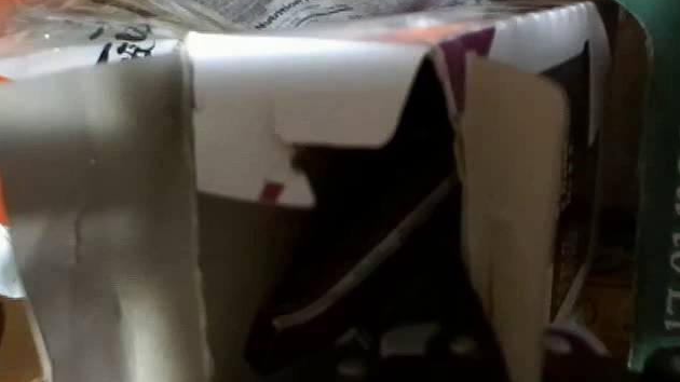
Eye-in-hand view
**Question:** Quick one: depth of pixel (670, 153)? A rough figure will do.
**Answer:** Approx. 0.31 meters.

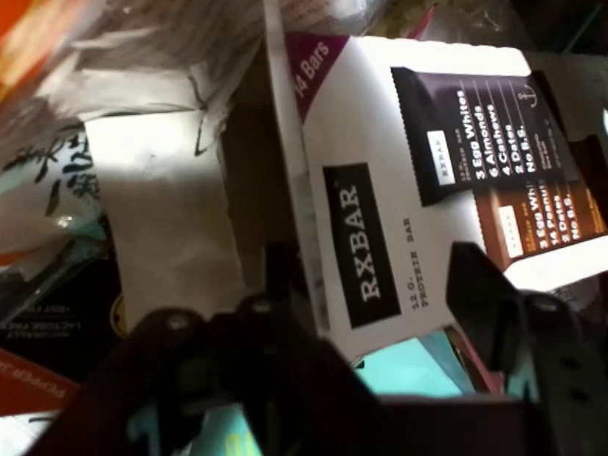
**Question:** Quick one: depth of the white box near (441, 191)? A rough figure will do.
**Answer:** Approx. 0.23 meters.

